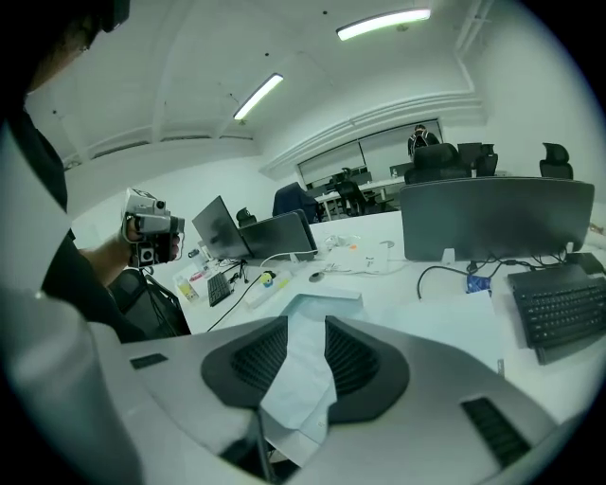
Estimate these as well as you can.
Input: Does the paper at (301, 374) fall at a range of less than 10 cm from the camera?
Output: no
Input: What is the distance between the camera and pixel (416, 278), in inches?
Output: 14.4 in
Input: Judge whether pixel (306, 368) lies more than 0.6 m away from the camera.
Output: no
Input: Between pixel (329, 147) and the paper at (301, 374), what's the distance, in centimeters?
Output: 387.3 cm
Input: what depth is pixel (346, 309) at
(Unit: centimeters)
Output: 37.7 cm
